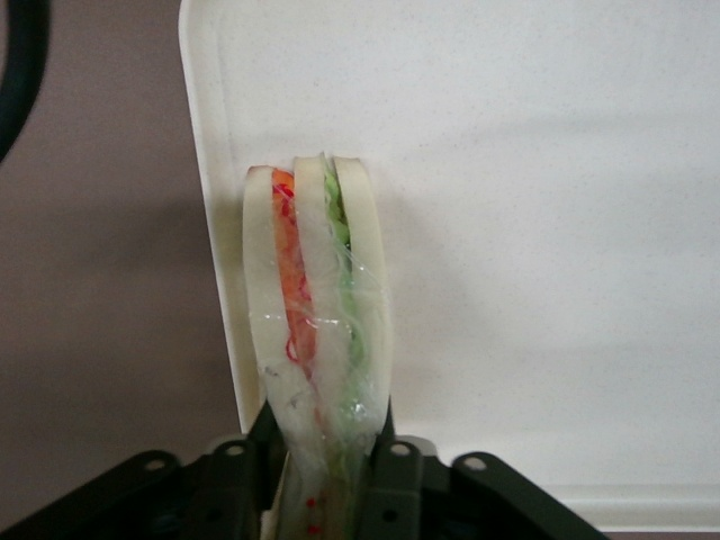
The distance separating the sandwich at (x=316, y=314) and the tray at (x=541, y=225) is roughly 10.8 cm.
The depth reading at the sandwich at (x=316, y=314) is 13.8 cm.
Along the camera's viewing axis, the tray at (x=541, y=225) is 18.6 cm out.
